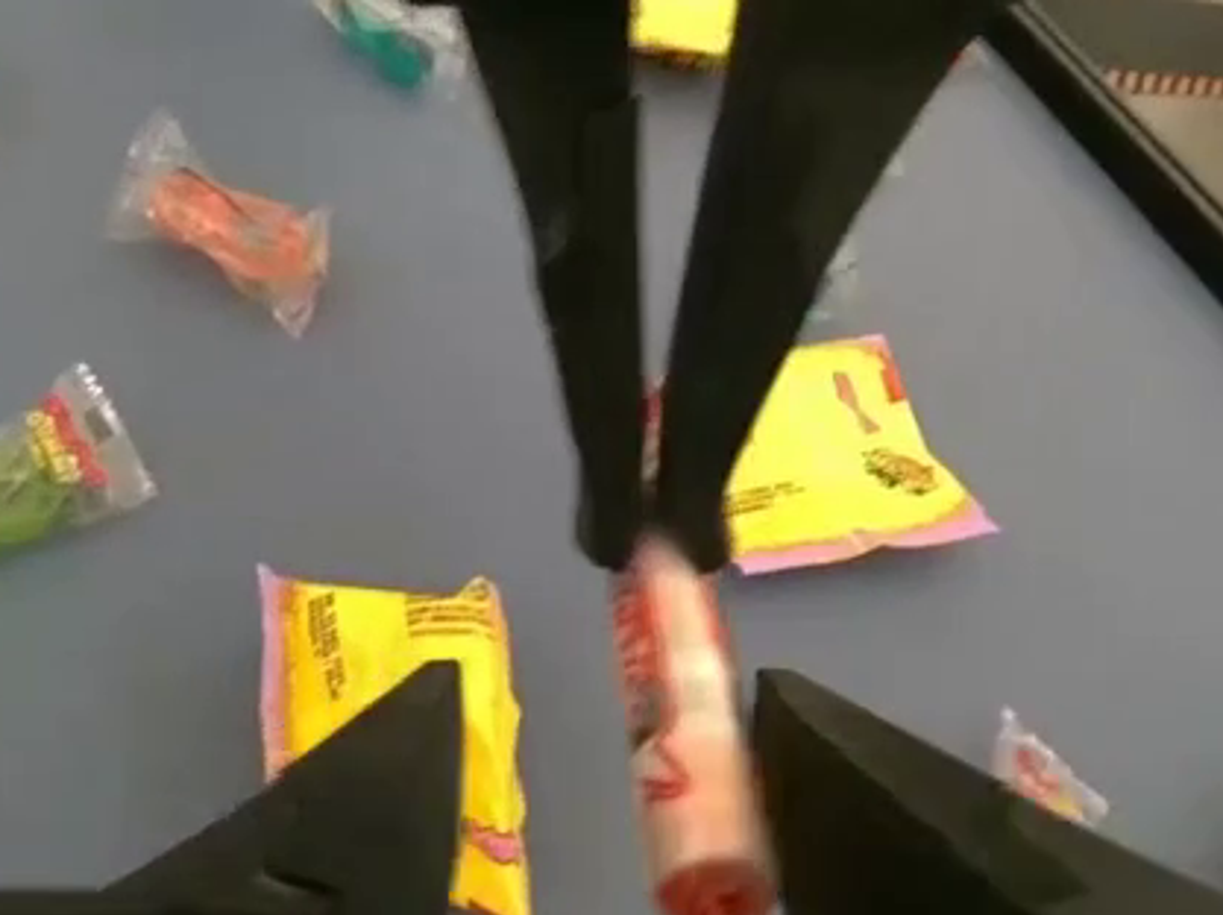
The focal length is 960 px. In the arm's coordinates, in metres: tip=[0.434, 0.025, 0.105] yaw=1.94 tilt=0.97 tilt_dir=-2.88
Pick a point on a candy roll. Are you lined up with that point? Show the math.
Candy roll: at (681, 793)
Going straight down, the gripper lands at: (618, 694)
Error right in the image ≈ 0.002 m
Error up in the image ≈ -0.016 m
Image right, in the arm's axes = (cos(yaw), sin(yaw)) = (cos(1.94), sin(1.94)) = (-0.361, 0.933)
Image up, in the arm's axes = (-sin(yaw), cos(yaw)) = (-0.933, -0.361)
Move = error right × image right + error up × image up = 0.002 × (-0.361, 0.933) + (-0.016) × (-0.933, -0.361) = (0.014, 0.008) m
Goal = tip + move = (0.434, 0.025) + (0.014, 0.008) = (0.448, 0.033) m
Distance to move = √(0.014² + 0.008²) = 0.016 m
Lined up (within 0.02 m)? 0.016 < 0.02, so yes
